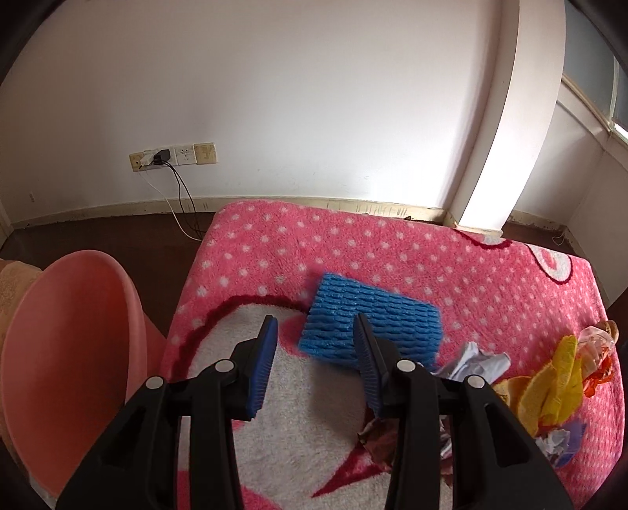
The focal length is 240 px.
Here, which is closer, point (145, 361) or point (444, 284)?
point (145, 361)

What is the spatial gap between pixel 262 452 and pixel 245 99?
2.812 ft

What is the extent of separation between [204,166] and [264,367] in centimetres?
94.0

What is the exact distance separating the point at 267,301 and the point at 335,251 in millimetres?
66

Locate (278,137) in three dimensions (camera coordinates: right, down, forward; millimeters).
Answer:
(-126, -419, 760)

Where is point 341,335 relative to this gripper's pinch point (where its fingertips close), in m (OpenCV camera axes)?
(0.015, 0.010, 0.003)

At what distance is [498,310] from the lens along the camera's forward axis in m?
0.159

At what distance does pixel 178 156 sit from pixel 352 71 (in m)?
0.703

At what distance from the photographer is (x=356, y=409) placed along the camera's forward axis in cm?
11.7

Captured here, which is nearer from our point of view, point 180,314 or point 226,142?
point 180,314

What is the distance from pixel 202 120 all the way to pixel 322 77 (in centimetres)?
43.7

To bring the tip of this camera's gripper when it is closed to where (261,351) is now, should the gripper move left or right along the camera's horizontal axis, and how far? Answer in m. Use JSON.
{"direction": "left", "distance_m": 0.021}

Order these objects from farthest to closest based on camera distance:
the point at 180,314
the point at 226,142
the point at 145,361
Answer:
the point at 226,142 → the point at 180,314 → the point at 145,361

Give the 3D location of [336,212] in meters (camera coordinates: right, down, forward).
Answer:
(0.018, -0.040, 0.208)

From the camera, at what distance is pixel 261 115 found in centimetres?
69.5

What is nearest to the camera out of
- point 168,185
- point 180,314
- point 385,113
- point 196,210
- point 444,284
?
point 180,314

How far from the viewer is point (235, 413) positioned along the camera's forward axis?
6.4 cm

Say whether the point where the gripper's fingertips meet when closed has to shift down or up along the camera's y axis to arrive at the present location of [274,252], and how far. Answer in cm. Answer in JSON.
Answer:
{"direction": "up", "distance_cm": 3.9}

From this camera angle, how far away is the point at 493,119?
1.835ft

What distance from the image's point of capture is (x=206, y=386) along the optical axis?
66 millimetres

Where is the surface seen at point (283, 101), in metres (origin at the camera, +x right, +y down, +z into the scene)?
(-0.103, -0.509, 0.659)

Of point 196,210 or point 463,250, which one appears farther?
point 196,210

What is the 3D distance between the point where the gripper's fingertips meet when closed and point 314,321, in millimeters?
10

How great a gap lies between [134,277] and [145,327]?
0.887m

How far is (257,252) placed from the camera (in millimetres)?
177

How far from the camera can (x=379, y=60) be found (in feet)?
1.771

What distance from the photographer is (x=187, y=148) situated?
758 millimetres
